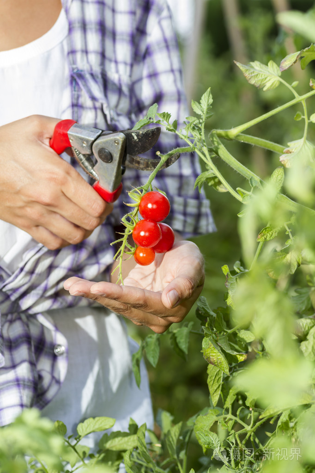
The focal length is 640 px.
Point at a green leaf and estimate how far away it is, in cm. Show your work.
Position in the image: (261, 74)
Edges: (234, 61), (279, 80)
Span in pixels = √((279 - 234)² + (80 - 61)²) = 49 px
Physical span ≈ 4.2 cm
Distance = focal length × physical span / span in pixels = 640 × 4.2 / 49 = 54.9 cm
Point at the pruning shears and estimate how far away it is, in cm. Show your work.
Position in the image: (107, 152)
Edges: (49, 141), (169, 165)
Span in pixels = √((169 - 49)² + (165 - 141)²) = 122 px
Physical span ≈ 12.5 cm
Distance = focal length × physical span / span in pixels = 640 × 12.5 / 122 = 65.6 cm
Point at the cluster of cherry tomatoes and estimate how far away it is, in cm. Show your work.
Position in the image: (152, 228)
Edges: (145, 265), (156, 191)
Span in pixels = √((156 - 145)² + (265 - 191)²) = 75 px
Physical span ≈ 6.8 cm
Distance = focal length × physical span / span in pixels = 640 × 6.8 / 75 = 58.0 cm
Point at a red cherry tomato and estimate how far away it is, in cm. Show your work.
Position in the image: (154, 206)
Edges: (140, 201), (169, 210)
Span in pixels = √((169 - 140)² + (210 - 201)²) = 30 px
Physical span ≈ 2.8 cm
Distance = focal length × physical span / span in pixels = 640 × 2.8 / 30 = 59.7 cm
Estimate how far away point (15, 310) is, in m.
0.740
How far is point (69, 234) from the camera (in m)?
0.701
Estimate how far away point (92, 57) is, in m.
0.797
